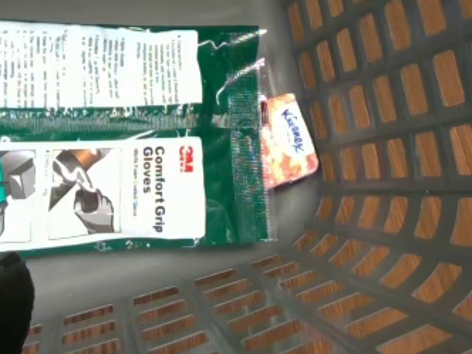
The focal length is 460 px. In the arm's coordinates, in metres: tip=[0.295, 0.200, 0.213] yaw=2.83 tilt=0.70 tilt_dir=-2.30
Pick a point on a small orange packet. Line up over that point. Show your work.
Small orange packet: pixel (289, 140)
Where the gripper would land: (164, 224)
Error right in the image ≈ 0.074 m
Error up in the image ≈ 0.053 m
Image right, in the arm's axes = (cos(yaw), sin(yaw)) = (cos(2.83), sin(2.83)) = (-0.952, 0.307)
Image up, in the arm's axes = (-sin(yaw), cos(yaw)) = (-0.307, -0.952)
Move = error right · image right + error up · image up = 0.074 · (-0.952, 0.307) + 0.053 · (-0.307, -0.952) = (-0.087, -0.028) m
New position = tip + move = (0.295, 0.200) + (-0.087, -0.028) = (0.208, 0.172) m
Length of the move = √((-0.087)² + (-0.028)²) = 0.091 m
Lined up before the move (within 0.02 m)? 0.091 ≥ 0.02, so no
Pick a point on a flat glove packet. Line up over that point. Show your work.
Flat glove packet: pixel (14, 148)
Where the gripper would land: (164, 224)
Error right in the image ≈ -0.084 m
Error up in the image ≈ 0.041 m
Image right, in the arm's axes = (cos(yaw), sin(yaw)) = (cos(2.83), sin(2.83)) = (-0.952, 0.307)
Image up, in the arm's axes = (-sin(yaw), cos(yaw)) = (-0.307, -0.952)
Move = error right · image right + error up · image up = -0.084 · (-0.952, 0.307) + 0.041 · (-0.307, -0.952) = (0.067, -0.065) m
New position = tip + move = (0.295, 0.200) + (0.067, -0.065) = (0.362, 0.135) m
Length of the move = √(0.067² + (-0.065)²) = 0.093 m
Lined up before the move (within 0.02 m)? 0.093 ≥ 0.02, so no
